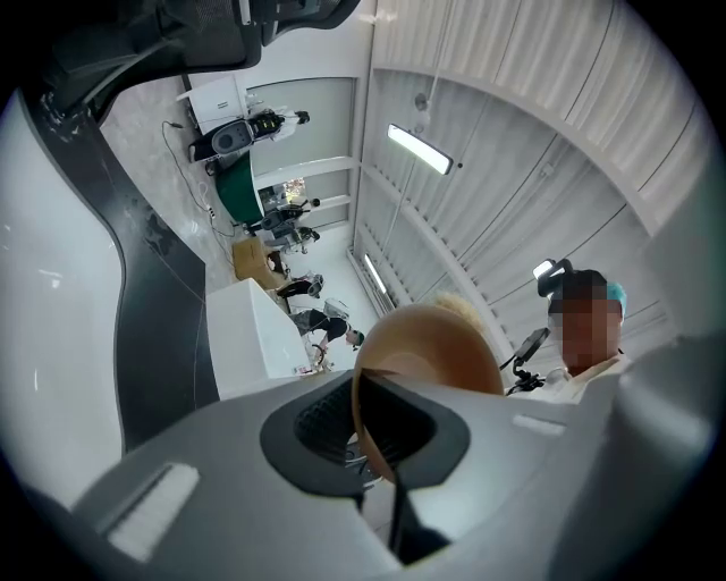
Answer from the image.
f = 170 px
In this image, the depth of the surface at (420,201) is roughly 2.46 meters.
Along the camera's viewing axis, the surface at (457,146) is 1.47 meters out.
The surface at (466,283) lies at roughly 2.08 meters from the camera.
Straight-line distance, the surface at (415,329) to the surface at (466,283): 2.40 meters.
